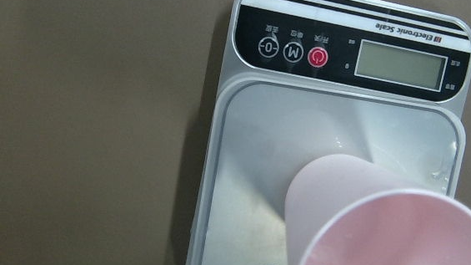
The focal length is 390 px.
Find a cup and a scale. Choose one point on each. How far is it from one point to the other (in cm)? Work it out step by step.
Cup: pixel (362, 223), depth ≈ 20.9 cm
Scale: pixel (330, 72), depth ≈ 22.7 cm
Difference across the image ≈ 8.3 cm
Depth difference = 22.7 - 20.9 = 1.8 cm
Straight-line distance = sqrt(difference across the image^2 + depth difference^2) = sqrt(8.3^2 + 1.8^2) = 8.5 cm
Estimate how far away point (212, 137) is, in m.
0.215
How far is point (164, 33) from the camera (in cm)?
23.4
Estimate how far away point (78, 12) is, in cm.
22.8
